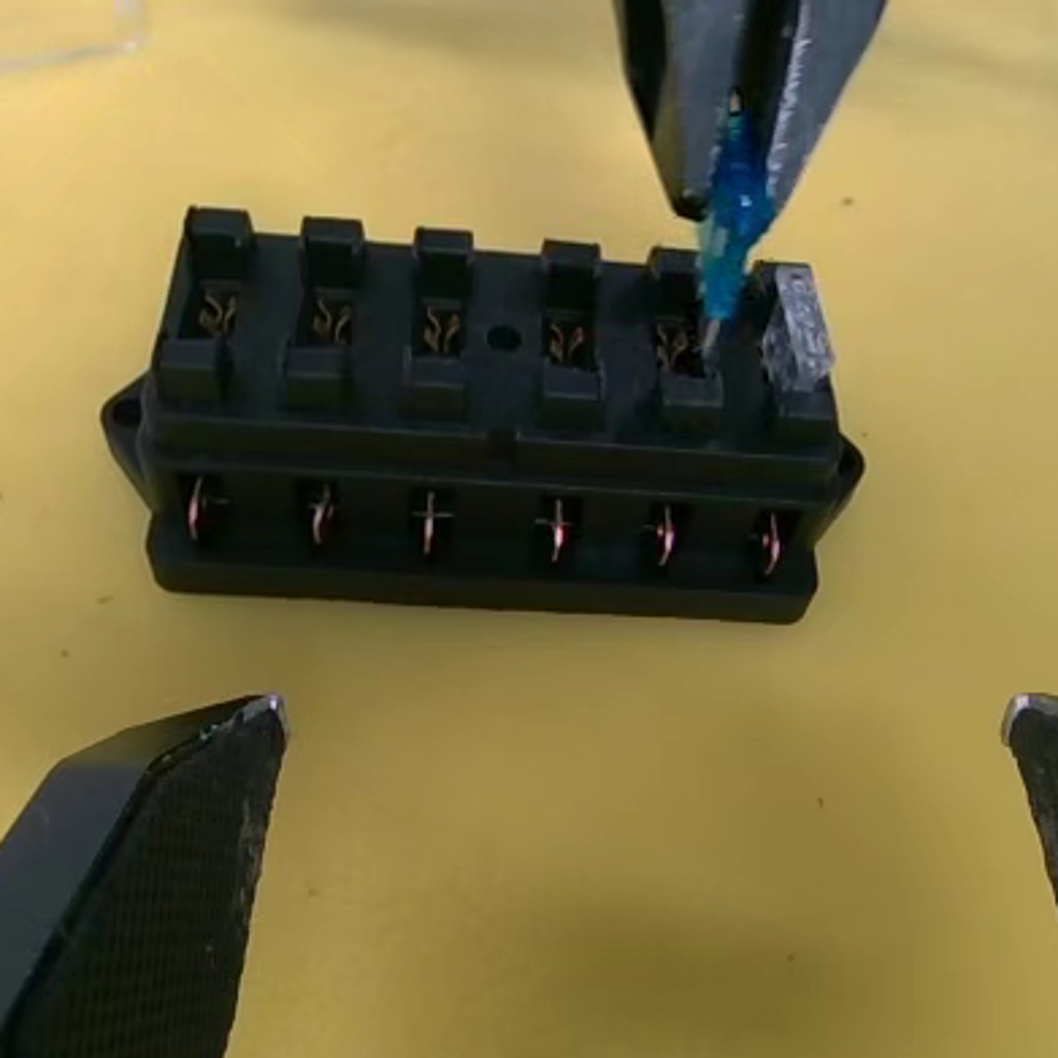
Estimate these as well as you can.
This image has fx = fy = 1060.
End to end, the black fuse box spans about 9.7 centimeters.
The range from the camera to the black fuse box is 12.6 centimeters.
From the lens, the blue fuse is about 9.7 centimeters away.
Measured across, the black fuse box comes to 4.7 centimeters.
